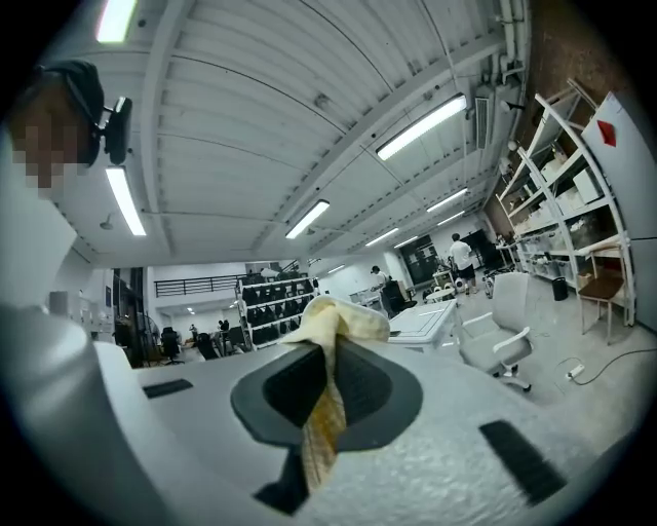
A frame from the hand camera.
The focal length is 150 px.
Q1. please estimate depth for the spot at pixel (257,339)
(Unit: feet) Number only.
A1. 8.7

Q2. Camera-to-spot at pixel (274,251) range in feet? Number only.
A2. 13.8

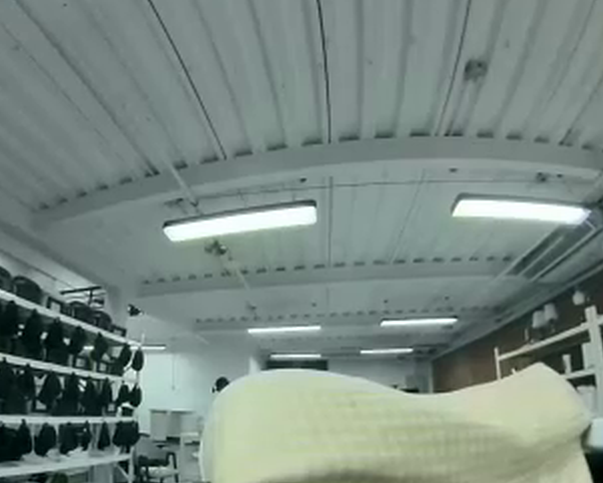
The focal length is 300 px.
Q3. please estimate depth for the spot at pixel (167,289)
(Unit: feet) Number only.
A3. 12.7

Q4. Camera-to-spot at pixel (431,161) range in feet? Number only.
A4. 6.9

